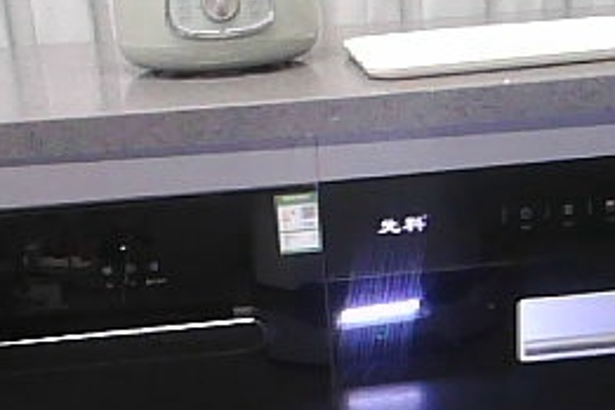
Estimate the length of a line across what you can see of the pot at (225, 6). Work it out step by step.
Real span ≈ 23.8 cm
Endpoints: (114, 14), (319, 0)
Span in the image = sqrt((319 - 114)^2 + (14 - 0)^2) = 205 px
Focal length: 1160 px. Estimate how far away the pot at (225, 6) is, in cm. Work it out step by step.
Depth = focal length * real span / span in the image = 1160 * 23.8 / 205 = 134.7 cm
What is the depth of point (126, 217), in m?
1.20
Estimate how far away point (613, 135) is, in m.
1.23
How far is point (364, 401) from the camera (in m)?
1.30
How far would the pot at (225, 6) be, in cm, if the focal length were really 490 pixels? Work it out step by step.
Depth = focal length * real span / span in the image = 490 * 23.8 / 205 = 56.9 cm
